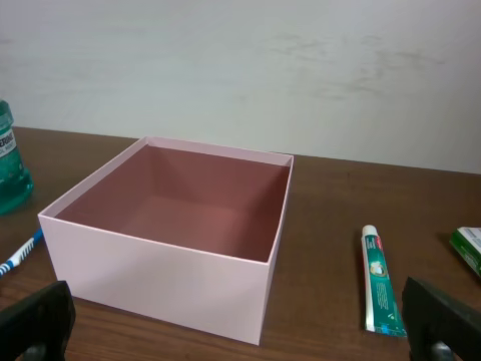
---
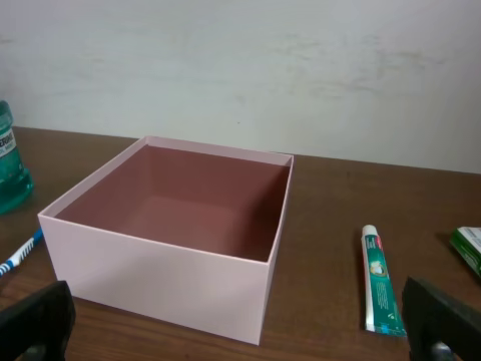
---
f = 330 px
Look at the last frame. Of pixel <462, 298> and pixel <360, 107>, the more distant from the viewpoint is pixel <360, 107>.
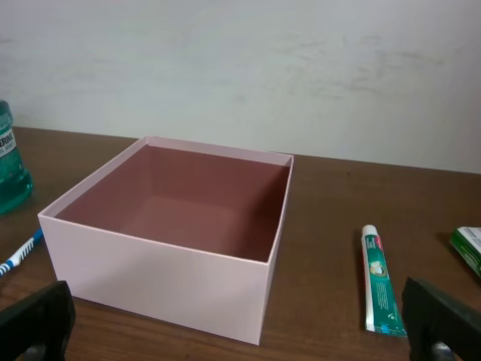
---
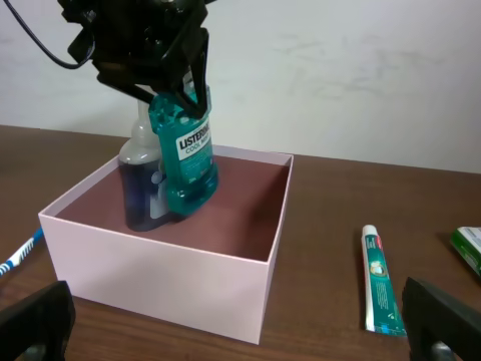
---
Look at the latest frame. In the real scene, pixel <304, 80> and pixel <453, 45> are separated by 22.8 centimeters, point to point.
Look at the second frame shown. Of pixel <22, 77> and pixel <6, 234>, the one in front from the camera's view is pixel <6, 234>.
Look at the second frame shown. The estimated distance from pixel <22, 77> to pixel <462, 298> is 79.1 centimeters.
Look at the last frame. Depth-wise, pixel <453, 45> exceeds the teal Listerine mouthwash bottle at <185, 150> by 17.7 centimeters.
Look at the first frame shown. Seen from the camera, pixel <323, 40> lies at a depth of 52.9 centimeters.
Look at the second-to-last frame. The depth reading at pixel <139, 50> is 57.5 centimeters.
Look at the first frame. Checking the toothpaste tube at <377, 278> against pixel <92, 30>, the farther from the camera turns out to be pixel <92, 30>.
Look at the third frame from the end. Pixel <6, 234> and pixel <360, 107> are 55.9 centimeters apart.
